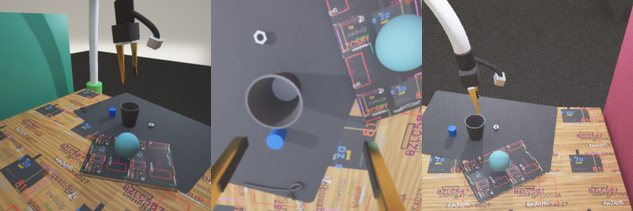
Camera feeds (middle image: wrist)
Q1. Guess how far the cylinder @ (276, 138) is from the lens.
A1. The camera is 29.0 centimetres from the cylinder @ (276, 138).

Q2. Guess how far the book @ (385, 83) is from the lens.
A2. The camera is 27.6 centimetres from the book @ (385, 83).

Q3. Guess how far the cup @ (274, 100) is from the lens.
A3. The camera is 28.7 centimetres from the cup @ (274, 100).

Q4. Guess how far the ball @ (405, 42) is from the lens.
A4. The camera is 19.4 centimetres from the ball @ (405, 42).

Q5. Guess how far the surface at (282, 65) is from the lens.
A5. The camera is 28.3 centimetres from the surface at (282, 65).

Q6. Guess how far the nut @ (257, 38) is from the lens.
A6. The camera is 26.5 centimetres from the nut @ (257, 38).

